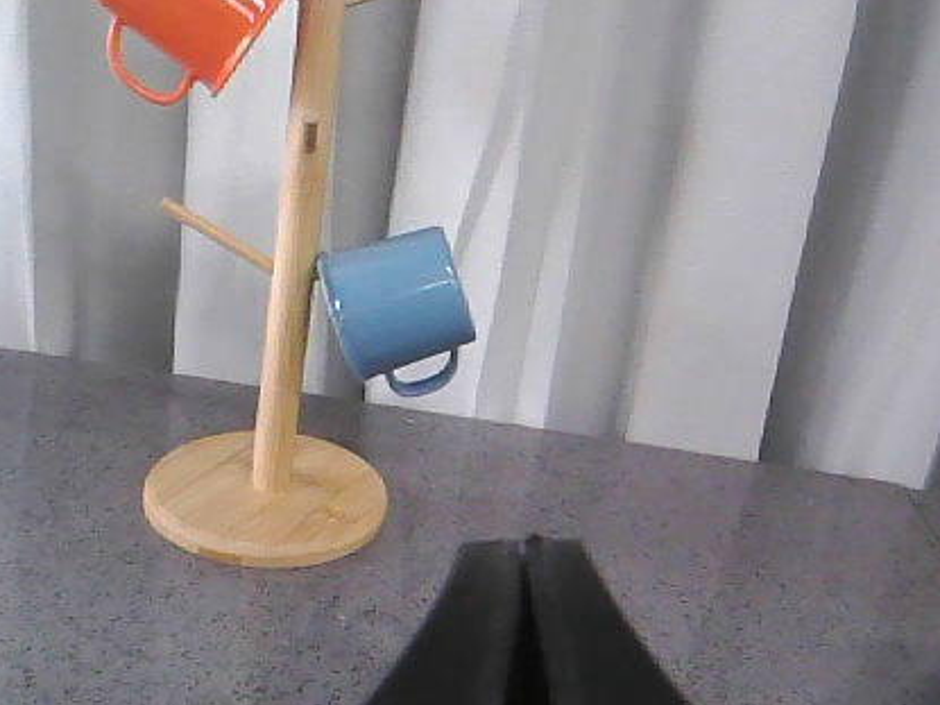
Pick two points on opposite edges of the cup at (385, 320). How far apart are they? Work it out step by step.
Real size ≈ 6.6 cm
Edge pixels: (337, 335), (463, 297)
Size in the image = √((463 - 337)² + (335 - 297)²) = 132 px
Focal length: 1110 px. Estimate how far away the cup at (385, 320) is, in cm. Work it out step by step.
Distance = focal length × real size / size in the image = 1110 × 6.6 / 132 = 55.5 cm
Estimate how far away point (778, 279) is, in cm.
72.0
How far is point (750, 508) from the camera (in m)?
0.711
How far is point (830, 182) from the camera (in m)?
0.725
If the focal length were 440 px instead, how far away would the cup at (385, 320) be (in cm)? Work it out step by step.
Distance = focal length × real size / size in the image = 440 × 6.6 / 132 = 22.0 cm
